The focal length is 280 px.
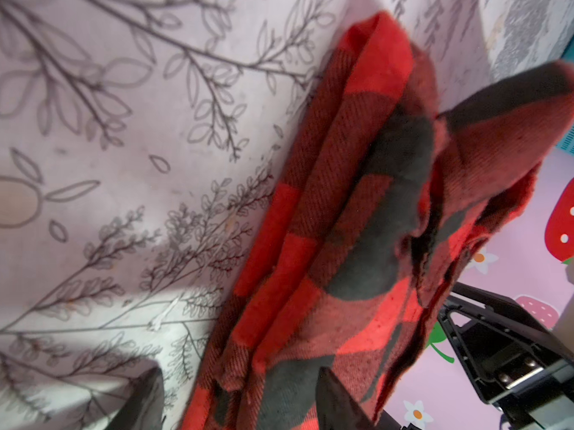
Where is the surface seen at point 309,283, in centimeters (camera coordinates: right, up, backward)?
(0.5, -1.9, -8.4)

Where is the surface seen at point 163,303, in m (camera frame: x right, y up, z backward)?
(-0.036, -0.024, -0.078)

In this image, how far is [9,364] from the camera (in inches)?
2.03

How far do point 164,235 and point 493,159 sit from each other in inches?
4.06

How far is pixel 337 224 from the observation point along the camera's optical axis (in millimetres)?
85

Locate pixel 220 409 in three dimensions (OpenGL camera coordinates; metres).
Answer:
(-0.025, -0.067, -0.102)

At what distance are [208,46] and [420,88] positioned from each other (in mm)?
60

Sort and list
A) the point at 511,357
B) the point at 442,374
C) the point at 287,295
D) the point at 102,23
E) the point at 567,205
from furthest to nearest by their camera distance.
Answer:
the point at 442,374 → the point at 567,205 → the point at 511,357 → the point at 287,295 → the point at 102,23

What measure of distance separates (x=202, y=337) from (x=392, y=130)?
8.8 cm

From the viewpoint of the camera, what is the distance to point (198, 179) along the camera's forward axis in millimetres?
69

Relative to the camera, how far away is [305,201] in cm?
8.5

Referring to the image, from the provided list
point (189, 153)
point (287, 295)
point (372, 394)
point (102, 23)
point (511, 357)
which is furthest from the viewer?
point (511, 357)

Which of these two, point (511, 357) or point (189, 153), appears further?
point (511, 357)

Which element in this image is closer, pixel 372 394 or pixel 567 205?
pixel 372 394

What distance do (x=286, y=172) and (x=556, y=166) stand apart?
29.10 inches

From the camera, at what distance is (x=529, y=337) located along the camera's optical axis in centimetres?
24.8

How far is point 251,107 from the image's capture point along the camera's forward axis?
0.073 metres

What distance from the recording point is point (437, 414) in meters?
0.700

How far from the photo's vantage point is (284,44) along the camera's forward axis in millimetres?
72

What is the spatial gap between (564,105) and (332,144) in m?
0.071

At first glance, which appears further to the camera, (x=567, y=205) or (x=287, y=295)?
(x=567, y=205)

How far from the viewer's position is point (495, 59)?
8.24 inches

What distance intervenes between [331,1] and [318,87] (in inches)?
0.78
